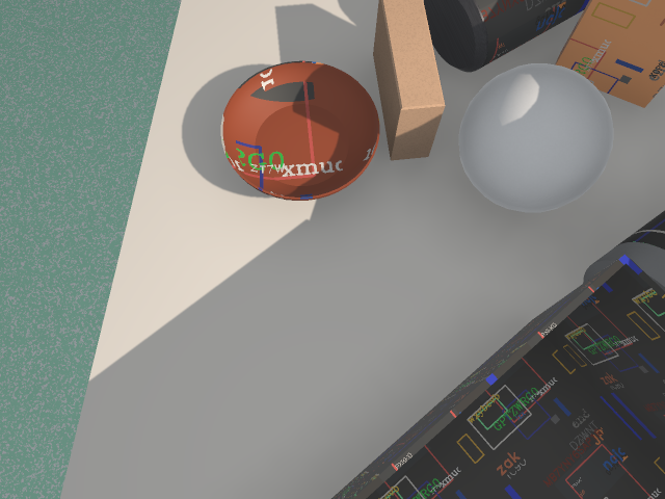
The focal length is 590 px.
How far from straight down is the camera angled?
approximately 20°
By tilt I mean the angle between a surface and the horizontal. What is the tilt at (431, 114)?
approximately 90°
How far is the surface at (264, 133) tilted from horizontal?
approximately 0°
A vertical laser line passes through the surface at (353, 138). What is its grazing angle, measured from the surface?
approximately 55°
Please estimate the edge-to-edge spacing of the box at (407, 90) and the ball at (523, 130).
approximately 1.1 cm
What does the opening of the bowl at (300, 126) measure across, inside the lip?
approximately 8.0 cm
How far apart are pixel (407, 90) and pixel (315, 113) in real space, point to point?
approximately 6.6 cm
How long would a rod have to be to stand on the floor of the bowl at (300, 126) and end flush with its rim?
approximately 1.7 cm
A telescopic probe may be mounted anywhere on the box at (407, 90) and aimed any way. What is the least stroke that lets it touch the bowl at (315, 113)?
approximately 0.6 cm
